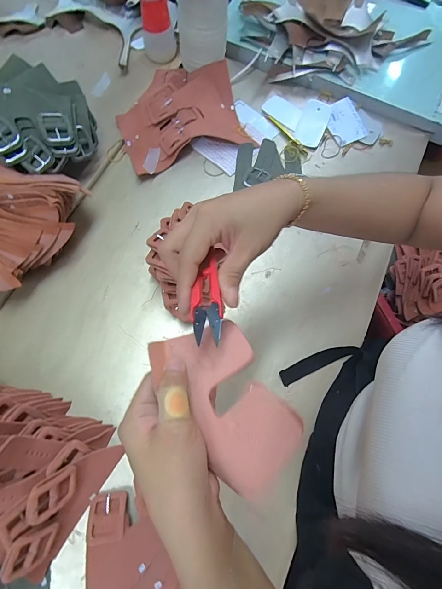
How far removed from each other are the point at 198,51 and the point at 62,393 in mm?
620

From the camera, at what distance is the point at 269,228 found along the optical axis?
24.8 centimetres

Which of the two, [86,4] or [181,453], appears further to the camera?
[86,4]

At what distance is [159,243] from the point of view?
1.364 ft

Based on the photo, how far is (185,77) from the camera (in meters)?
0.585

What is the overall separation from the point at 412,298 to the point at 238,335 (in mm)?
551

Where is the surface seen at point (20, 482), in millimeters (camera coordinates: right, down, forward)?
(-210, 197, 322)

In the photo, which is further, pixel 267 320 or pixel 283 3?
pixel 283 3

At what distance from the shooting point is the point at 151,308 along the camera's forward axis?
18.88 inches

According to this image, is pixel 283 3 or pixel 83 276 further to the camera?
pixel 283 3

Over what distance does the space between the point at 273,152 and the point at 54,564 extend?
2.288 feet

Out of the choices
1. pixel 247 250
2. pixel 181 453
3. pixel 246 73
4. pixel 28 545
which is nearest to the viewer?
pixel 181 453

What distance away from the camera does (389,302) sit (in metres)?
0.688

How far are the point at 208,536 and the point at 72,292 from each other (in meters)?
0.399

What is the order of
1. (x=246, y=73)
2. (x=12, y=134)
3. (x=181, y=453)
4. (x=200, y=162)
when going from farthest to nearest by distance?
(x=246, y=73)
(x=200, y=162)
(x=12, y=134)
(x=181, y=453)

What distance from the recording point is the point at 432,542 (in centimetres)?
17.5

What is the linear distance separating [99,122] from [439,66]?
2.309 feet

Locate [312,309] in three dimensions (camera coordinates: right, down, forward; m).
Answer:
(0.147, 0.024, 0.489)

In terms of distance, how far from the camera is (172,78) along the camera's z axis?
585mm

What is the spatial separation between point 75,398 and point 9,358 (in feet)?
0.385

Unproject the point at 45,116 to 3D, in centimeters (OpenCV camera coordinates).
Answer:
(-25.9, -26.3, 45.3)

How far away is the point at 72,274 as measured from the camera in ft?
1.609

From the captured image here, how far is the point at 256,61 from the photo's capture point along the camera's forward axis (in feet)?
2.061
